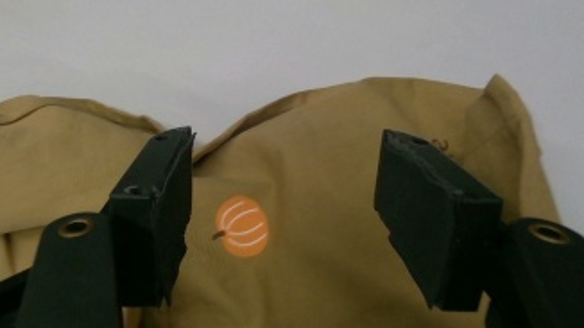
Looking at the picture, what's the actual width of the small orange pumpkin emblem? I need it in cm. Number only.
2.3
Estimate the distance from the camera to the small orange pumpkin emblem. I need it in cm. Number only.
17.4
